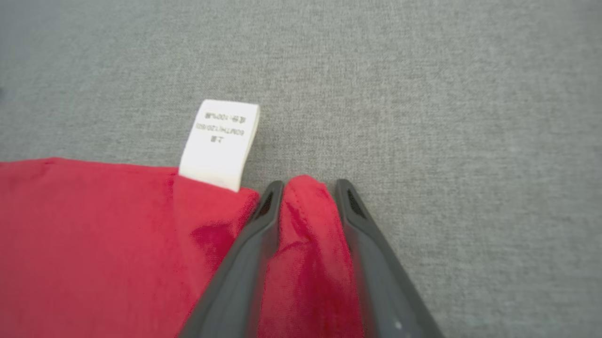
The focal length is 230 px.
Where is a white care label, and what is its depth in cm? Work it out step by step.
Position in the image: (218, 143)
Edges: (207, 182), (231, 101)
Apparent span = √((231 - 207)² + (182 - 101)²) = 84 px
True span ≈ 3.3 cm
Distance from the camera = focal length · true span / apparent span = 230 · 3.3 / 84 = 9.0 cm
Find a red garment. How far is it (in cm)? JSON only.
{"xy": [94, 234], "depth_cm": 10.7}
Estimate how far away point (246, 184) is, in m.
0.104
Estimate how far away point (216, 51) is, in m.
0.133
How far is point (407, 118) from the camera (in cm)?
10.3
